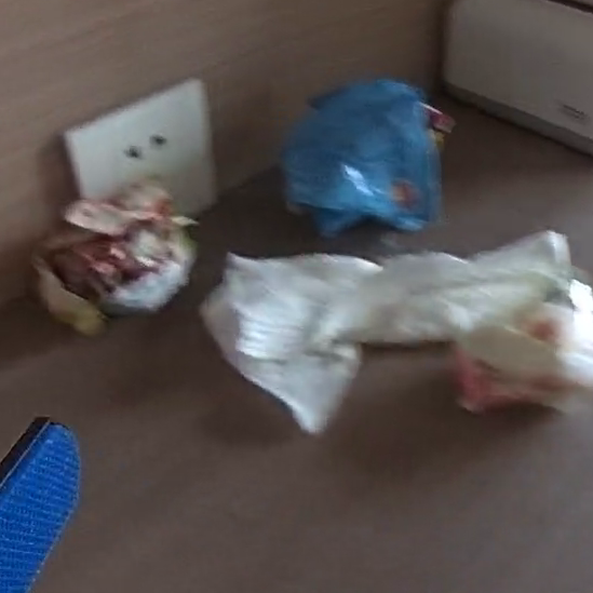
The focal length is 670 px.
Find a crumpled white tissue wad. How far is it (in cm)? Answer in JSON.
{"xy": [405, 313], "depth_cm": 31.2}
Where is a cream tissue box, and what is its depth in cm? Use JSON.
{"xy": [562, 81], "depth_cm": 43.4}
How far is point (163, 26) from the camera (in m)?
0.335
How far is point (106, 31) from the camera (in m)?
0.312
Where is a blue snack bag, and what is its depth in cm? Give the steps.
Pixel: (367, 157)
Edge pixels: (281, 162), (438, 152)
Span in pixels = √((438 − 281)² + (162 − 152)²) = 157 px
Actual span ≈ 8.3 cm
Distance from the camera = focal length × actual span ÷ span in pixels = 670 × 8.3 ÷ 157 = 35.4 cm
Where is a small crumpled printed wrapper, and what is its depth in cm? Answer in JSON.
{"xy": [113, 259], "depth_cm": 30.2}
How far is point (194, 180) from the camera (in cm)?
39.0
